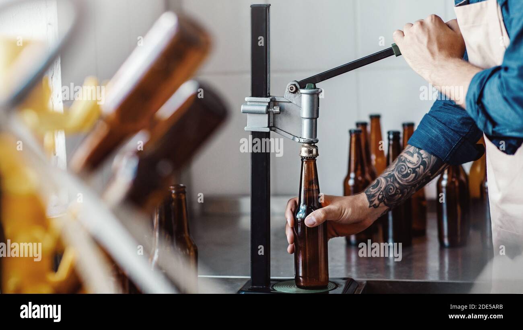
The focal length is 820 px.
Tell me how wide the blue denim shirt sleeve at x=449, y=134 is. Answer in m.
0.13 m

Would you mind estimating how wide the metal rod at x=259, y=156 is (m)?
0.03 m

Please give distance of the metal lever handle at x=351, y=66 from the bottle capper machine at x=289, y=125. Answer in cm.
14 cm

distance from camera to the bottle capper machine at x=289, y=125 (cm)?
131 cm

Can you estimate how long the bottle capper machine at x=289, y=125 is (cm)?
46 cm

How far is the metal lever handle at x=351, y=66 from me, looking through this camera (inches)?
50 in

